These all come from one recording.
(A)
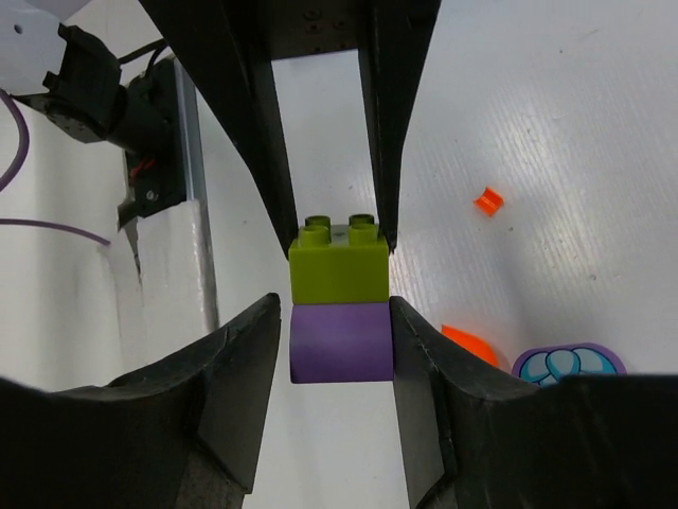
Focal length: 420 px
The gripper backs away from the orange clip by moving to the left.
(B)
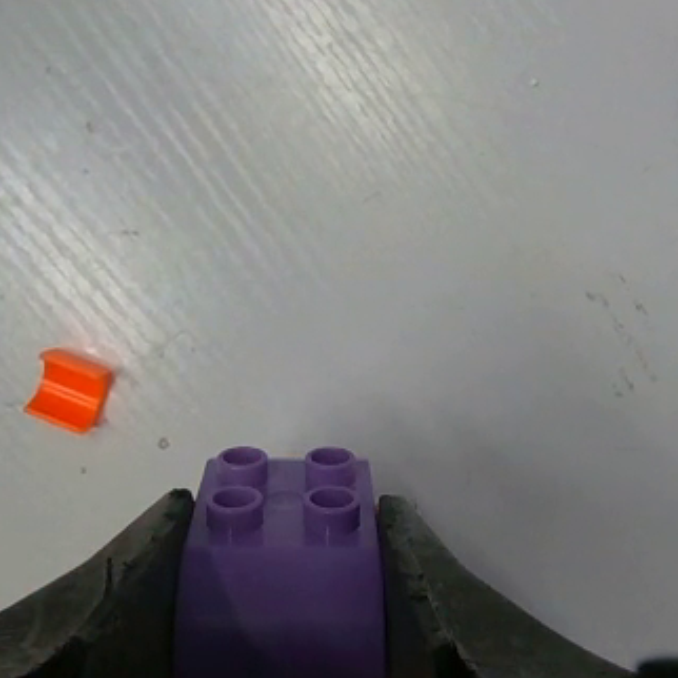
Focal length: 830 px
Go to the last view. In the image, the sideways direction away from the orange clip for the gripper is right.
